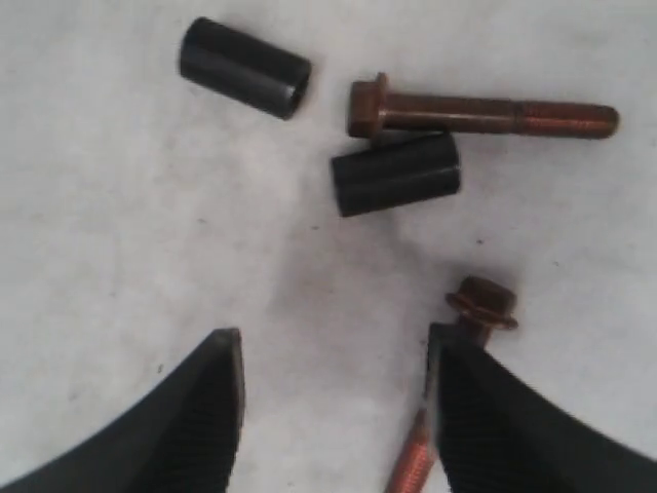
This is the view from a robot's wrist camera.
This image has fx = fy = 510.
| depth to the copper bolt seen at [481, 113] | 138 millimeters |
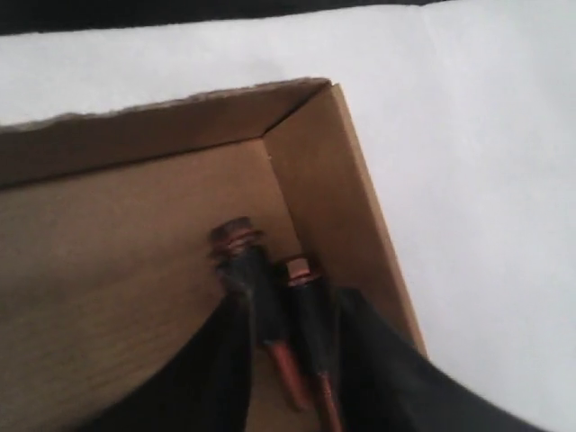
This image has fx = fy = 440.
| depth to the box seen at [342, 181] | 146 millimeters |
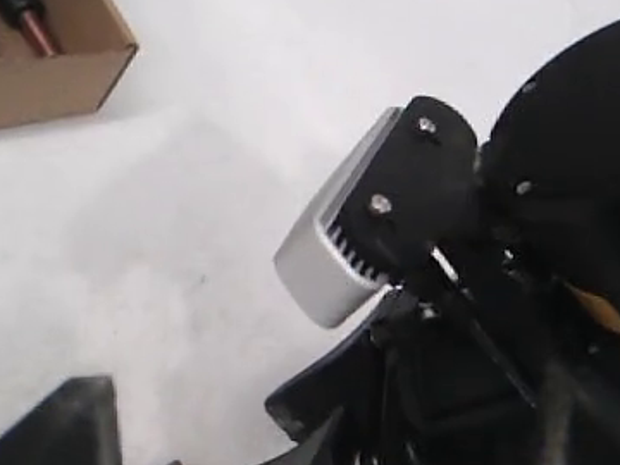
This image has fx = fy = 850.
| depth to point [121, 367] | 336 millimeters |
